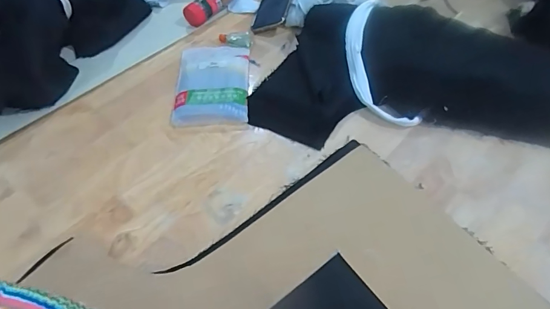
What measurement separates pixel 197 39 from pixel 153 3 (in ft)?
0.547

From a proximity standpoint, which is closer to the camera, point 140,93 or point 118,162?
point 118,162

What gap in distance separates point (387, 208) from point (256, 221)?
0.161 m

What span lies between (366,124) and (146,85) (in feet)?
1.191

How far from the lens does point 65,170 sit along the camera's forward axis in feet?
1.858

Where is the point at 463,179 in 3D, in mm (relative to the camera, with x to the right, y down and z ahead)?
(252, 33, 497)

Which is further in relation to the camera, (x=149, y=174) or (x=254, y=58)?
(x=254, y=58)

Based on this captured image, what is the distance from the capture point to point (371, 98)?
0.567m

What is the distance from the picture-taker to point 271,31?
0.707 m

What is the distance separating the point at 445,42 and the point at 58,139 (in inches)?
23.37

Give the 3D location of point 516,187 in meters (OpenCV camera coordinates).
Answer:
(0.316, 0.043, 0.481)

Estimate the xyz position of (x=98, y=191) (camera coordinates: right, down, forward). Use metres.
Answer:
(-0.233, 0.048, 0.541)

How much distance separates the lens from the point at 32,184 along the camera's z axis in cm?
55.6

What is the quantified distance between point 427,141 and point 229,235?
30.2cm

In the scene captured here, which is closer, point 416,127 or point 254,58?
point 416,127

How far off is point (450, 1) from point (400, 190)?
0.484 m

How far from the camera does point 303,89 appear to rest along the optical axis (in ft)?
1.919

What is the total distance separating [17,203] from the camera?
1.787ft

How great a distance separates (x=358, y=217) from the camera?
462mm

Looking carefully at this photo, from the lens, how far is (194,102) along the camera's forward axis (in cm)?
60.3

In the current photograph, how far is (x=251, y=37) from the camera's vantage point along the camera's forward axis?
0.702m
